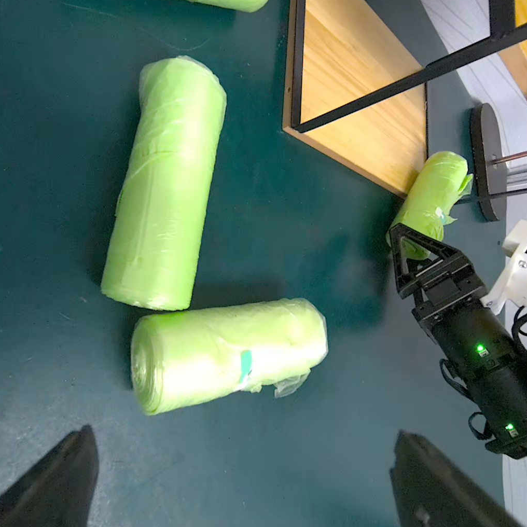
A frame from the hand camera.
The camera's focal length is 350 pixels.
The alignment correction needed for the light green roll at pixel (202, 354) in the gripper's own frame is 0.026 m left and 0.048 m down.
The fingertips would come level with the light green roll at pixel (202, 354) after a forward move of 0.092 m.
